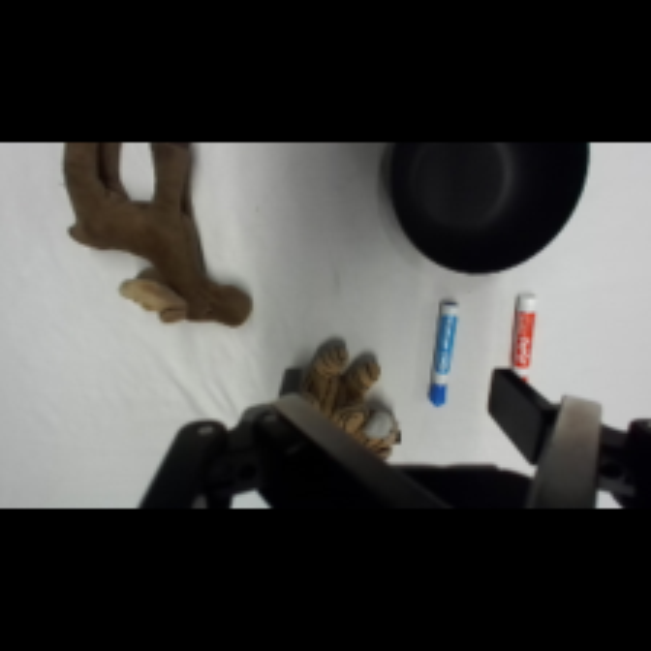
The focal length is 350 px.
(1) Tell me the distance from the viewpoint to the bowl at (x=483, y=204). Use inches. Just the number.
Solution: 14.7
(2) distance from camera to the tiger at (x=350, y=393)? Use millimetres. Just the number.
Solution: 402
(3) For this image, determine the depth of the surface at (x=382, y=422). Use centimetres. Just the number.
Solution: 38.2
